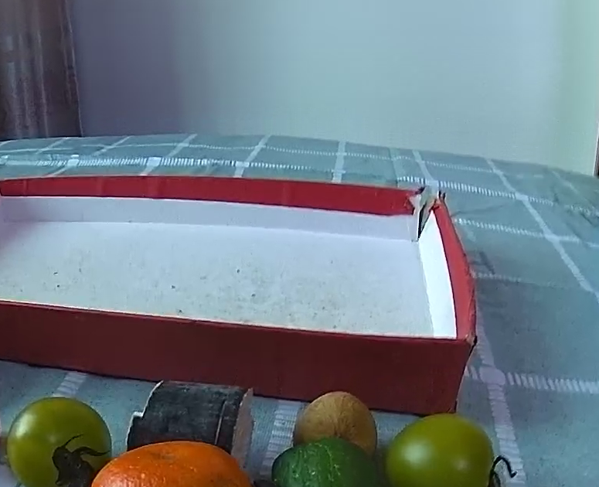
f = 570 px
what depth is the spot at pixel x=470, y=461 at
Measure in cm.
16.1 centimetres.
Would you say the spot at pixel x=94, y=80 lies more than 70 centimetres from where the camera is? Reply YES or NO.
YES.
Give me the range from the camera to the spot at pixel x=329, y=126. Measure in cm.
122.4 centimetres.
how far is the spot at pixel x=372, y=79 from the spot at pixel x=28, y=440 in real life
Measure in cm.
110.4 centimetres.
